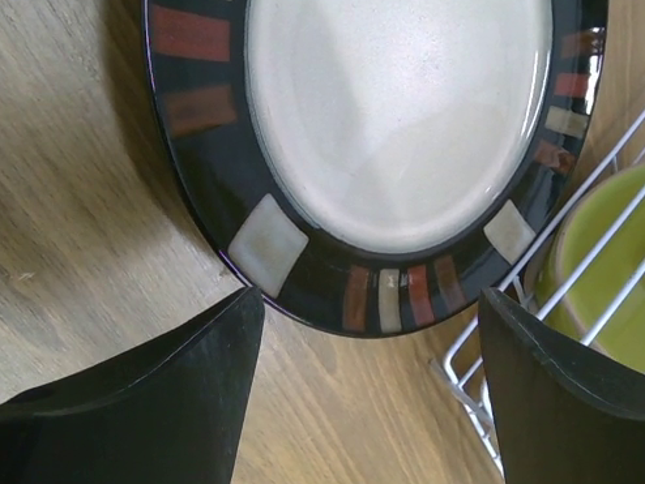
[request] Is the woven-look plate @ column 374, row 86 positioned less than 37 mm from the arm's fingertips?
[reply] no
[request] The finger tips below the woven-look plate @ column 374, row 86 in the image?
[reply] yes
